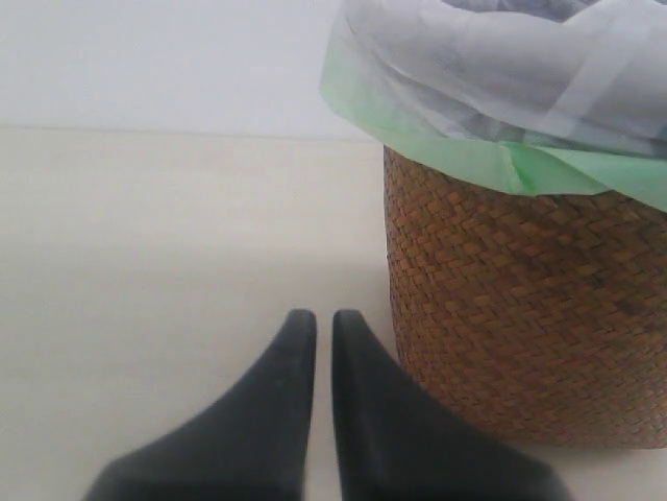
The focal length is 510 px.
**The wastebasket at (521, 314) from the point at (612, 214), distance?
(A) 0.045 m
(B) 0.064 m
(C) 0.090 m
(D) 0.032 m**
B

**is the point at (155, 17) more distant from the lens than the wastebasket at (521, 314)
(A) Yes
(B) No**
A

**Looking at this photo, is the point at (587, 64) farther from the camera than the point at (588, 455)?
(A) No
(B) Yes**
A

